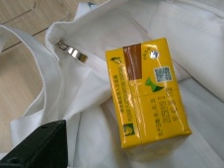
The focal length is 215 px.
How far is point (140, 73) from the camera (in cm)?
12.9
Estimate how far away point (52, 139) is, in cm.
8.1
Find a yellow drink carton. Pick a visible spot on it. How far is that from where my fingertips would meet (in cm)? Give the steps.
Where the fingertips would meet: at (144, 128), depth ≈ 11.2 cm
Yellow drink carton: at (145, 101), depth ≈ 12.5 cm
Forward = object depth - fingertip depth = 12.5 - 11.2 = 1.3 cm
Right of the fingertips ≈ 0.2 cm
Down from the fingertips ≈ -1.5 cm
Straight-line distance = √(forward² + right² + down²) = √(1.3² + 0.2² + (-1.5)²) = 2.0 cm
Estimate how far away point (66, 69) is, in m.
0.224
